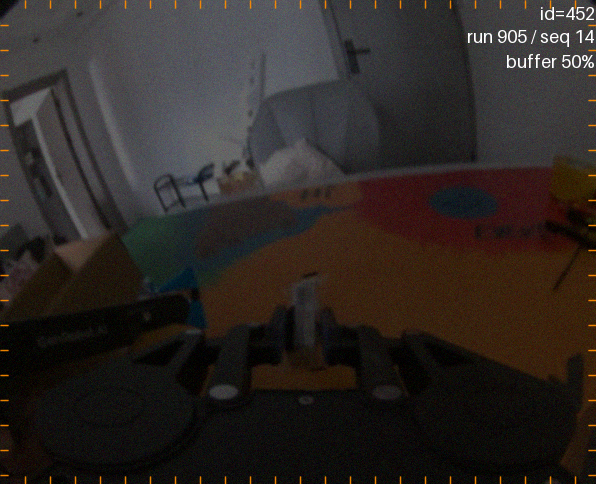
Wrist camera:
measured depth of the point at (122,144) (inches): 83.2
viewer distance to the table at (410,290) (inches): 8.6
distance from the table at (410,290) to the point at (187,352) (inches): 7.5
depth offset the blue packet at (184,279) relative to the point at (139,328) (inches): 2.7
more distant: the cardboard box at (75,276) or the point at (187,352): cardboard box at (75,276)
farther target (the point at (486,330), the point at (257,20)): point at (257,20)
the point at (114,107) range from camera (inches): 74.3
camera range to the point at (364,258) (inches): 10.7
